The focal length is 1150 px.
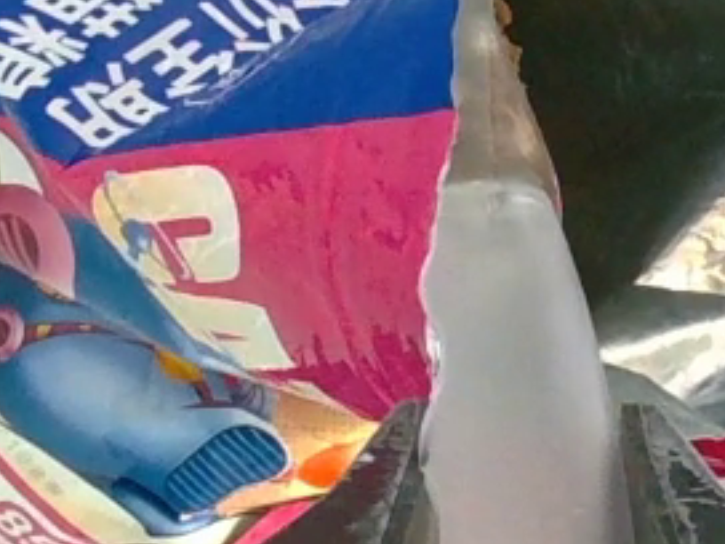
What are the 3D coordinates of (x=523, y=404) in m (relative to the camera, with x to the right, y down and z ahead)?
(0.019, 0.015, 0.132)

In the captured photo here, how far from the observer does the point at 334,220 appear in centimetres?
17.7

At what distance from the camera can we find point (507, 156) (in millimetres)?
171

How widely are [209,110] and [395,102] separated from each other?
39mm

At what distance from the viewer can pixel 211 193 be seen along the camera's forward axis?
0.624 ft

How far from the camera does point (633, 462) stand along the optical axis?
0.13 metres

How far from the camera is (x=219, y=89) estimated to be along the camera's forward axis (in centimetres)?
20.6

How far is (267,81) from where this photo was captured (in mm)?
194

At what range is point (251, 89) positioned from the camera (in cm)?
19.5

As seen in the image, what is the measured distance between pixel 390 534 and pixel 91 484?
23.7cm

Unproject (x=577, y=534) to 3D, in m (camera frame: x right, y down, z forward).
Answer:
(0.023, 0.028, 0.118)

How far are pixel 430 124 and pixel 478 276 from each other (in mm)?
30

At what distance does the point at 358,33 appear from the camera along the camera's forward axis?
0.19 m

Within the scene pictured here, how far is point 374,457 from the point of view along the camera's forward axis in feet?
0.41

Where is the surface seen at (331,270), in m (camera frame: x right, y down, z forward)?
(-0.004, 0.000, 0.178)

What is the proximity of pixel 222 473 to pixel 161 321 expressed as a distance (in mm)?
91
